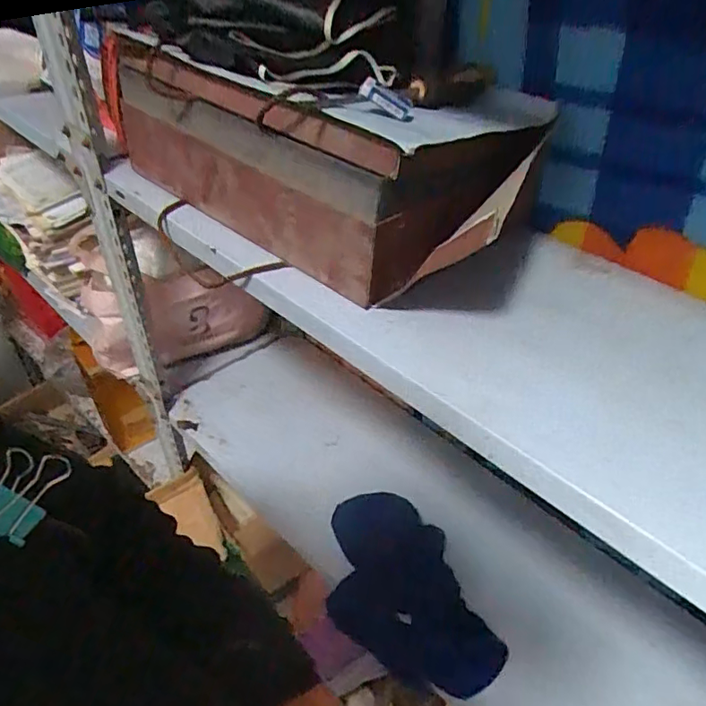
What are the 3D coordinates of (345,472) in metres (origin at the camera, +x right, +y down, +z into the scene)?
(-0.011, 0.175, 0.803)

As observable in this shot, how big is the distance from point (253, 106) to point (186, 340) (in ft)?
1.89

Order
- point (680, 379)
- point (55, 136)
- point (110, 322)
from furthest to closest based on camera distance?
point (110, 322), point (55, 136), point (680, 379)

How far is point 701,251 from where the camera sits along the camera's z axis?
0.51 metres

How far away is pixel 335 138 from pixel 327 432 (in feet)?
1.77

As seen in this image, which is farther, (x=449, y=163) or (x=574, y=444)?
(x=449, y=163)

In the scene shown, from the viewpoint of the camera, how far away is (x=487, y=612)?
0.66m

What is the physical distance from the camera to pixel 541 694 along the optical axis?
59.2 centimetres

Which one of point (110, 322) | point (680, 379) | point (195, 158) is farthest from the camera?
point (110, 322)

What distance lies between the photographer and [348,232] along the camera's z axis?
1.356 feet

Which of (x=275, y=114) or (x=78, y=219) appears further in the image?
(x=78, y=219)

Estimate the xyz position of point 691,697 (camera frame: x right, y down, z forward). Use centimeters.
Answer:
(37.5, 38.2, 60.7)

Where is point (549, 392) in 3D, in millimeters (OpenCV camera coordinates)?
(143, 29, 398)

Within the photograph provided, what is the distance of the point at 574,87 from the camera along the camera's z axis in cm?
55.1

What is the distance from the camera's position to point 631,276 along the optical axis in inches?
21.18

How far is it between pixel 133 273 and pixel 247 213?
0.30 m

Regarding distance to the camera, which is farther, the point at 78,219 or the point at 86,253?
the point at 78,219

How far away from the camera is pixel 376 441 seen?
2.779ft

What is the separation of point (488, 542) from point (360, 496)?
0.18m

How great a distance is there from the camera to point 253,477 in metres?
0.80

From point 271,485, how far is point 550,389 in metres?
0.49

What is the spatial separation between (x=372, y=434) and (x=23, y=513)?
669 millimetres

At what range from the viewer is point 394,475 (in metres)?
0.79
